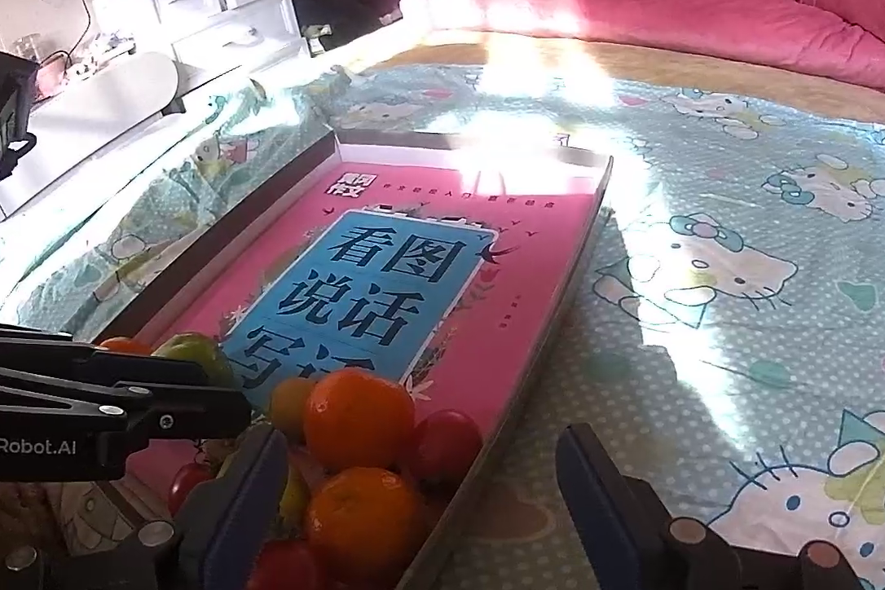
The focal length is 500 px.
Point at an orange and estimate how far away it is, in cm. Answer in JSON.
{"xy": [356, 413], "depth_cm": 17.0}
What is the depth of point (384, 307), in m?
0.26
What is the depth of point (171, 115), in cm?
114.9
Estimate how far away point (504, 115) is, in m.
0.43
